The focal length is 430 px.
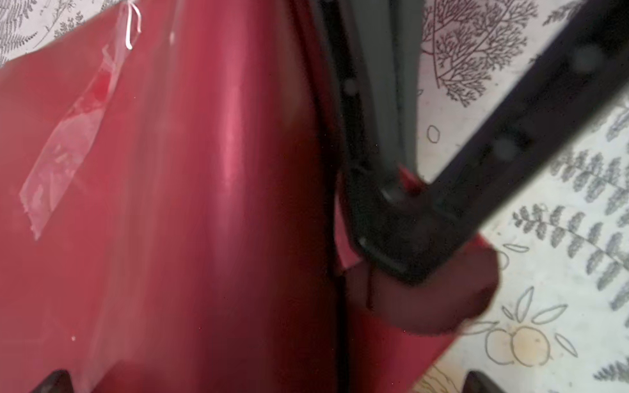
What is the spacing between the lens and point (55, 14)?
28.0 centimetres

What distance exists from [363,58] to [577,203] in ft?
0.35

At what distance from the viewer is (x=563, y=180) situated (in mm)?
144

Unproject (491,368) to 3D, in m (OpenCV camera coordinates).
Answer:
(0.054, 0.049, 0.146)

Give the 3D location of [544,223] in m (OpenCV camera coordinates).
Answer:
(0.071, 0.007, 0.145)

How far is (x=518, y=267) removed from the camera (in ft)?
0.48

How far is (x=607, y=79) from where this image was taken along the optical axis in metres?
0.05

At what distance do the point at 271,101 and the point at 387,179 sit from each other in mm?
24

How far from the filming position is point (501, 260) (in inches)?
5.84

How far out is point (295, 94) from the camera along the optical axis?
0.259ft

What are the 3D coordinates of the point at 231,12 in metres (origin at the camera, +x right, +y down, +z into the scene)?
(-0.015, -0.030, 0.072)

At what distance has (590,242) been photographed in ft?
0.46

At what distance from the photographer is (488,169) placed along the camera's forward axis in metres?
0.07

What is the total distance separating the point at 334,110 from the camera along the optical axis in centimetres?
7.7

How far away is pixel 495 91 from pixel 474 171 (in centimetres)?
10.2
